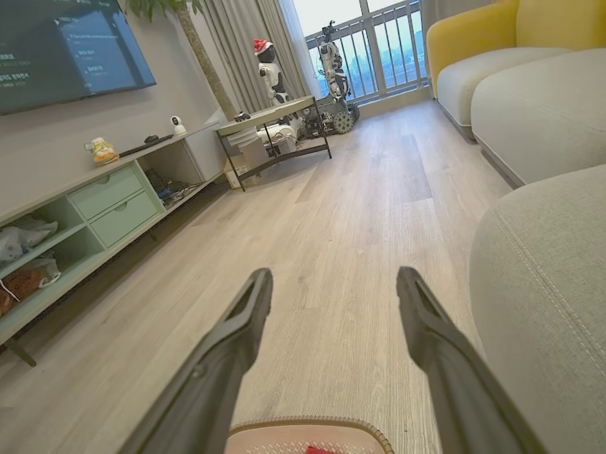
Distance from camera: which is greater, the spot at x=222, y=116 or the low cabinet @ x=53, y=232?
the spot at x=222, y=116

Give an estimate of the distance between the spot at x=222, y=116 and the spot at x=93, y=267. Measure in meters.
2.103 meters

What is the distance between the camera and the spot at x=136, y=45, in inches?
98.3 inches

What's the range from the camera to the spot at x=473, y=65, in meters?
1.817 meters

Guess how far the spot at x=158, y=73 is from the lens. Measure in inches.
108.1 inches

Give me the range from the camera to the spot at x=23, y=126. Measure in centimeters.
172.1 centimeters

